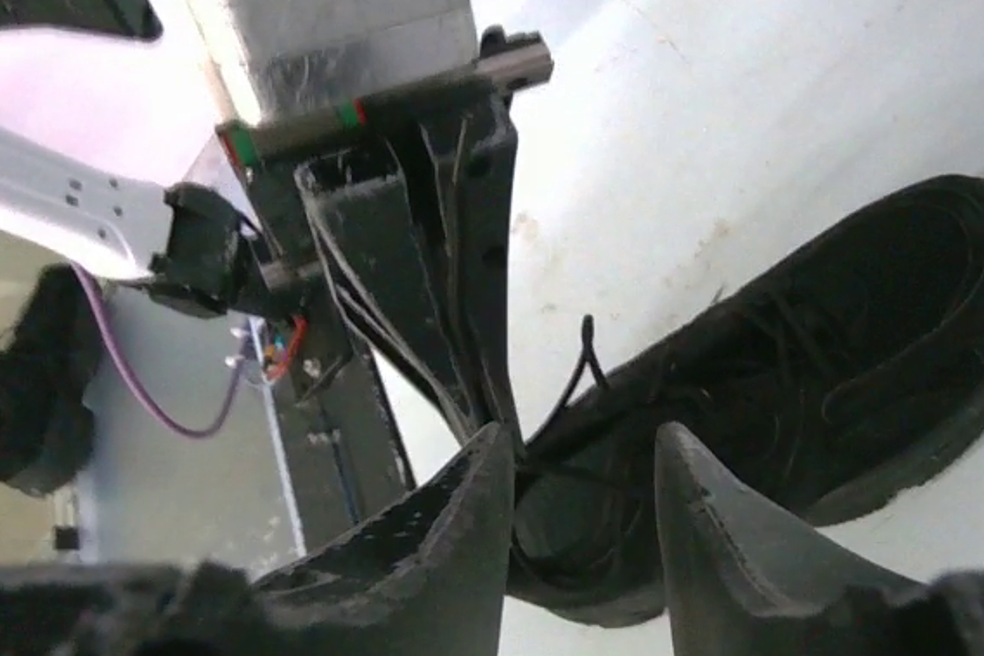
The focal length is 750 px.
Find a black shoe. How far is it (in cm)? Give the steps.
Pixel: (19, 390)
Endpoints: (15, 489), (38, 278)
Apparent span = sqrt((38 - 15)^2 + (489 - 278)^2) = 212 px
Actual span: about 25.7 cm
Depth = focal length * actual span / apparent span = 750 * 25.7 / 212 = 90.9 cm
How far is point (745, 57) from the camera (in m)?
0.418
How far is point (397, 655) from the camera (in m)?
0.064
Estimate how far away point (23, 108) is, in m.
0.739
